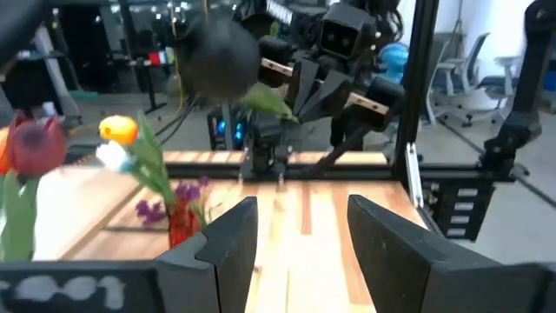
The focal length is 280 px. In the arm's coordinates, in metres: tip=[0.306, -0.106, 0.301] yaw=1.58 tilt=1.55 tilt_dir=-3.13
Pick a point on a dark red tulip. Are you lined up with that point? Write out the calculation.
Dark red tulip: at (36, 143)
Going straight down, the gripper lands: below the image
Offset right in the image ≈ -0.203 m
Offset up in the image ≈ 0.113 m
Image right, in the arm's axes = (cos(yaw), sin(yaw)) = (cos(1.58), sin(1.58)) = (-0.009, 1.000)
Image up, in the arm's axes = (-sin(yaw), cos(yaw)) = (-1.000, -0.009)
Move = offset right · image right + offset up · image up = -0.203 · (-0.009, 1.000) + 0.113 · (-1.000, -0.009) = (-0.111, -0.204) m
Goal = tip + move = (0.306, -0.106) + (-0.111, -0.204) = (0.195, -0.310) m
Length of the move = √((-0.111)² + (-0.204)²) = 0.232 m
Lined up (within 0.02 m)? 0.232 ≥ 0.02, so no
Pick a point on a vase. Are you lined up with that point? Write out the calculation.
Vase: at (184, 225)
Going straight down, the gripper lands: below the image
Offset right in the image ≈ -0.176 m
Offset up in the image ≈ 0.325 m
Image right, in the arm's axes = (cos(yaw), sin(yaw)) = (cos(1.58), sin(1.58)) = (-0.009, 1.000)
Image up, in the arm's axes = (-sin(yaw), cos(yaw)) = (-1.000, -0.009)
Move = offset right · image right + offset up · image up = -0.176 · (-0.009, 1.000) + 0.325 · (-1.000, -0.009) = (-0.323, -0.179) m
Goal = tip + move = (0.306, -0.106) + (-0.323, -0.179) = (-0.017, -0.285) m
Length of the move = √((-0.323)² + (-0.179)²) = 0.369 m
Lined up (within 0.02 m)? 0.369 ≥ 0.02, so no
